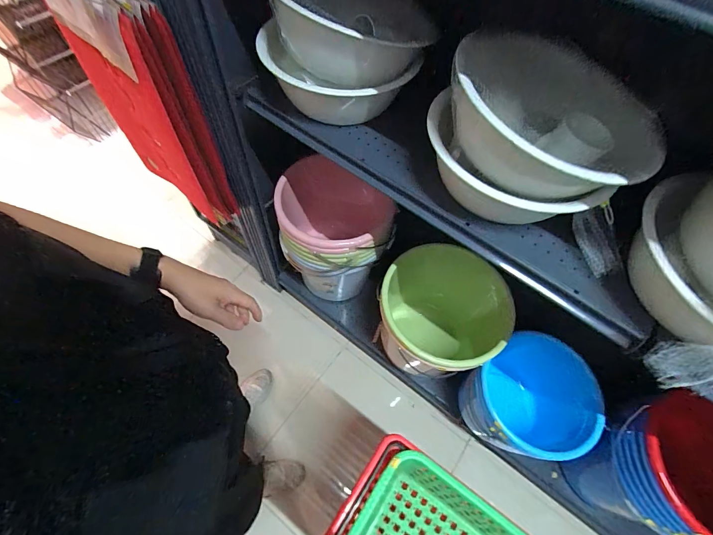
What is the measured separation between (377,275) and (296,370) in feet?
1.671

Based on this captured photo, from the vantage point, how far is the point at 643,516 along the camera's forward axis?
2.689ft

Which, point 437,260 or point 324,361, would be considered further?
point 324,361

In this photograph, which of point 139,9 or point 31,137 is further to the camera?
point 31,137

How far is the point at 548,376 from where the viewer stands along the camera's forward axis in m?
1.007

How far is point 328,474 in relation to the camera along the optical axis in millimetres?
1151

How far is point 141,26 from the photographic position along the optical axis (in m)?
0.590

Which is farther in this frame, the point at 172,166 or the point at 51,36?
the point at 51,36

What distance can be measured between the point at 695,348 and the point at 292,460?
1.136 metres

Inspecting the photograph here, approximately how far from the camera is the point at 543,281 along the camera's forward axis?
0.557m

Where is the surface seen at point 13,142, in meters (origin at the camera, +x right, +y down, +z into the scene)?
(-1.737, -0.629, 1.694)

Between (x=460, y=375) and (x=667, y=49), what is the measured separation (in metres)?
0.921

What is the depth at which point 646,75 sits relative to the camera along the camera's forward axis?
18.78 inches

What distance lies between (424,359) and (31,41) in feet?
6.939

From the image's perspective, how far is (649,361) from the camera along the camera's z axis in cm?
48.3

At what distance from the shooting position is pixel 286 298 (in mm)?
1414

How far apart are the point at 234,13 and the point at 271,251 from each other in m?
0.752

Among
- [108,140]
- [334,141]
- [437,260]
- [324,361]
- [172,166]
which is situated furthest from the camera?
[108,140]

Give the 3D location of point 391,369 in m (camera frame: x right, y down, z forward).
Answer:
(0.138, 0.403, 1.328)

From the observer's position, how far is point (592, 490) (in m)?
1.025

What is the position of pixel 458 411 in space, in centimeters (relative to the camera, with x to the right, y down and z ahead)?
(35.0, 49.5, 114.6)

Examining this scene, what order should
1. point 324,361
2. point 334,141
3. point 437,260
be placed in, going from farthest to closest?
1. point 324,361
2. point 437,260
3. point 334,141

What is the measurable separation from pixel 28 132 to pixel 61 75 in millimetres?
394
